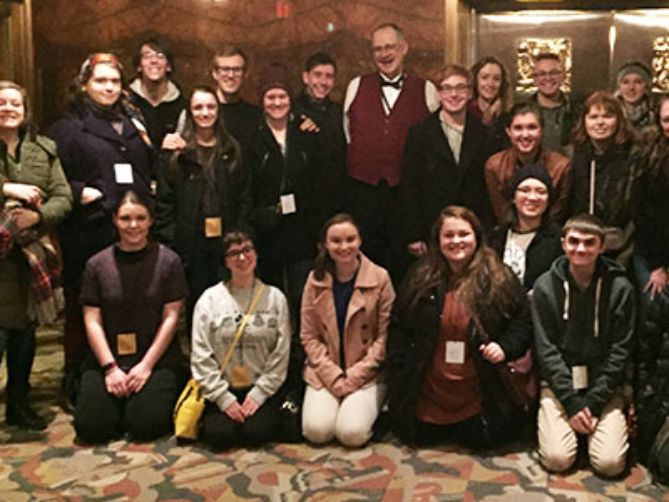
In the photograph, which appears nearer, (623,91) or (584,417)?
(584,417)

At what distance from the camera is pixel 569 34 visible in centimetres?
645

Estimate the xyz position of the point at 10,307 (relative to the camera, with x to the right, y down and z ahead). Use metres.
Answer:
(-1.34, 0.23, 4.21)

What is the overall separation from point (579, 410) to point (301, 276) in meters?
1.57

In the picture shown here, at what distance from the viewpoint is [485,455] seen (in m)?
4.07

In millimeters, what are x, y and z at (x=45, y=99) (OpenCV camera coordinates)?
(-1927, -1012, 6757)

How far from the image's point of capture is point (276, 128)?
4.88 metres

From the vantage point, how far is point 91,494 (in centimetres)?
375

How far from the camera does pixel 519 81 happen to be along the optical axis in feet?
21.6

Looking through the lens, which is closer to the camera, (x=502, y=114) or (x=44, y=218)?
(x=44, y=218)

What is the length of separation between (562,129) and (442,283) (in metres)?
1.37

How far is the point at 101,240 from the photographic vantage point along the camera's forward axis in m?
4.66

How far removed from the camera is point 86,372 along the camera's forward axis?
173 inches

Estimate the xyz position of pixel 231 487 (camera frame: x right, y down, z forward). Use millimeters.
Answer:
(-388, 894, 3793)

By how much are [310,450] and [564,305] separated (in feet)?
3.98

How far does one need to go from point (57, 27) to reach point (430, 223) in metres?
3.29

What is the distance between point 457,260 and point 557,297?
0.44m

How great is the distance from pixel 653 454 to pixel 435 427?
0.89 metres

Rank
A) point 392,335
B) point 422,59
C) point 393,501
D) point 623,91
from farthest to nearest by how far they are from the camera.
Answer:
1. point 422,59
2. point 623,91
3. point 392,335
4. point 393,501

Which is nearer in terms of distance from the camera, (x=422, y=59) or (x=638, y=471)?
(x=638, y=471)

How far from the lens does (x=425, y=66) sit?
6.31m

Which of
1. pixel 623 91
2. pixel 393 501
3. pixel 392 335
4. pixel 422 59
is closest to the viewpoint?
pixel 393 501

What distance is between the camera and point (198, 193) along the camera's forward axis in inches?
185
